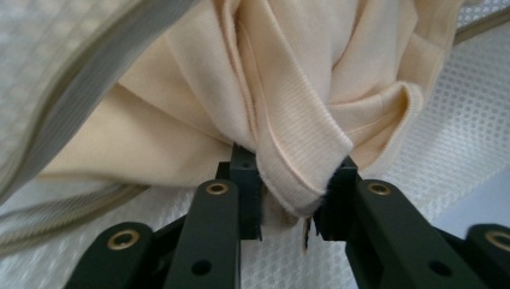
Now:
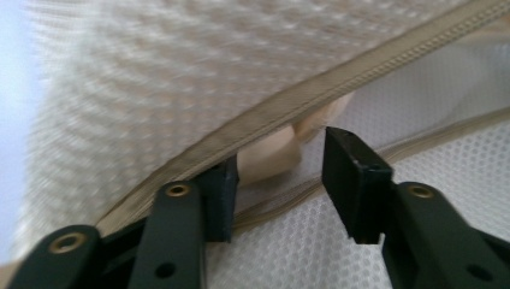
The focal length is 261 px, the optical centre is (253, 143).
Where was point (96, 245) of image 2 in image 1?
on the gripper
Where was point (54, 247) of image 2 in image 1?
on the gripper
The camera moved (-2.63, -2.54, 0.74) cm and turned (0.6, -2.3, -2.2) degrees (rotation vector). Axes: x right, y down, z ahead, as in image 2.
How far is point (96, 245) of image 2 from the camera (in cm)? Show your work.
Match in image 1: it moves with the camera, so can't triangulate
Depth by eye: about 5.6 cm
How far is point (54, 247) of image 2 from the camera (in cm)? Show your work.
Match in image 1: it moves with the camera, so can't triangulate
Depth by eye: about 5.5 cm
